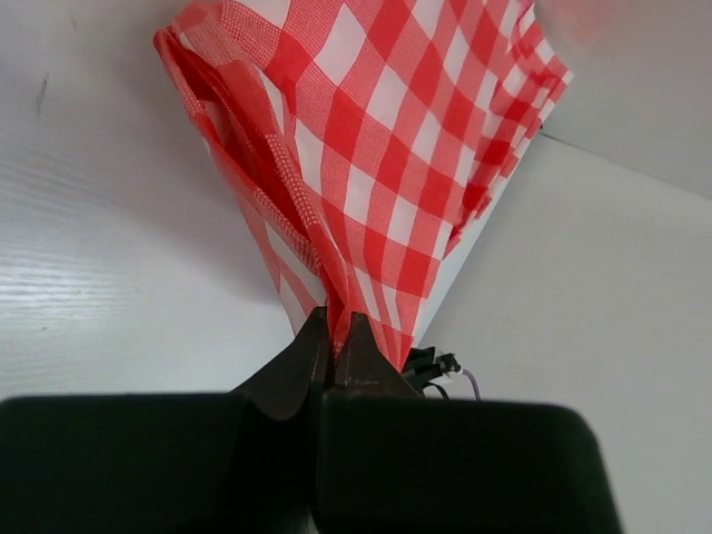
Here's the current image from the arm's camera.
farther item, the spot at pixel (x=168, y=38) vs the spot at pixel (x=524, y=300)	spot at pixel (x=524, y=300)
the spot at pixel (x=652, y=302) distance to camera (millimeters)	743
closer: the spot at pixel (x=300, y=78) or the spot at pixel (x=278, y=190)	spot at pixel (x=278, y=190)
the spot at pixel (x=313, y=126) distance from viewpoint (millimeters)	253
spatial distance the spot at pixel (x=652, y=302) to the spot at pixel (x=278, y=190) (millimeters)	788
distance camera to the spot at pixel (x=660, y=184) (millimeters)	756
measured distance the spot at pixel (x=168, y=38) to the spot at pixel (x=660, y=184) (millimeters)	838
